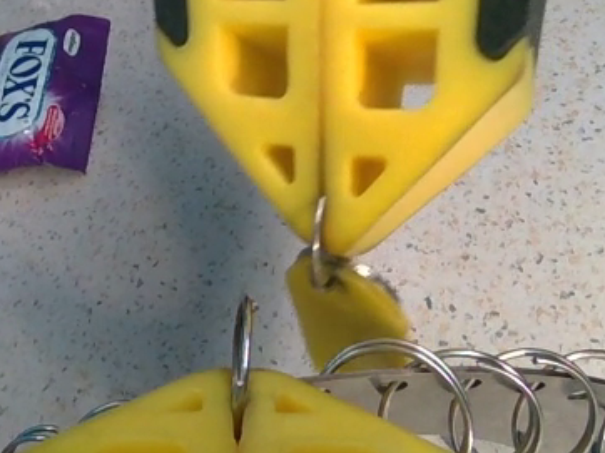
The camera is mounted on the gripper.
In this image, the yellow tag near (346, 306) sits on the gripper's right.
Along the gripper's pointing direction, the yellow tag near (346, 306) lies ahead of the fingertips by 0.020 meters.
